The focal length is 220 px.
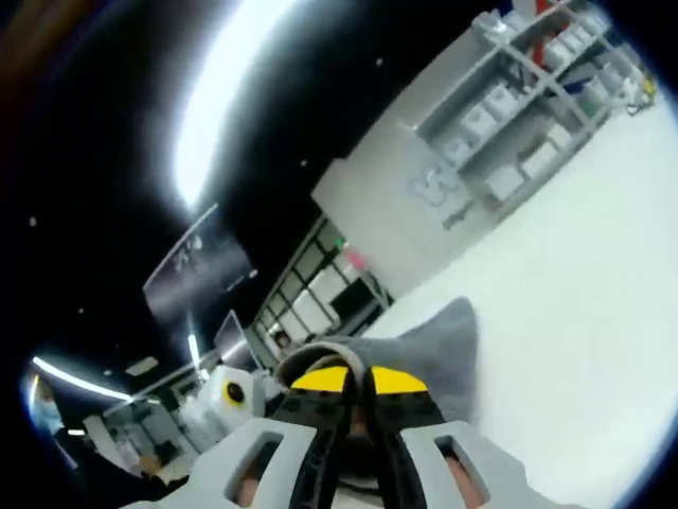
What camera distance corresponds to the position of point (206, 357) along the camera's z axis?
13.587 feet

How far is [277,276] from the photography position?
211.32 inches

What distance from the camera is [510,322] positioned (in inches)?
9.12

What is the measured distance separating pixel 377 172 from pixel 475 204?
4.454 feet

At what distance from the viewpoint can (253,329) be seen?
615.7 centimetres

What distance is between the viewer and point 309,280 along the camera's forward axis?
482.5cm

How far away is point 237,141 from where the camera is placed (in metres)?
1.883

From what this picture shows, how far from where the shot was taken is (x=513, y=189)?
174.3 centimetres

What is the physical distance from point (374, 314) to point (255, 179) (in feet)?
7.798

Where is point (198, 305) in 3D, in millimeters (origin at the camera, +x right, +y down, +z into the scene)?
(-603, 164, 711)

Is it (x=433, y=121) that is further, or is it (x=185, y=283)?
(x=433, y=121)

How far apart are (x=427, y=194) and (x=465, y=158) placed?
0.862m

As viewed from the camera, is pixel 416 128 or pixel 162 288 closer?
pixel 162 288

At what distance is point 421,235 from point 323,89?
84.81 inches

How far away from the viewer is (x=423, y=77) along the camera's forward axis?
2.117 meters

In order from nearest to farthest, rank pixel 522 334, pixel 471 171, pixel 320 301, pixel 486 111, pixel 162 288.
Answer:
pixel 522 334, pixel 162 288, pixel 486 111, pixel 471 171, pixel 320 301

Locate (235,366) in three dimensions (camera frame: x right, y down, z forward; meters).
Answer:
(-0.474, 0.412, 0.743)

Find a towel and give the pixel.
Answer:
(424,355)
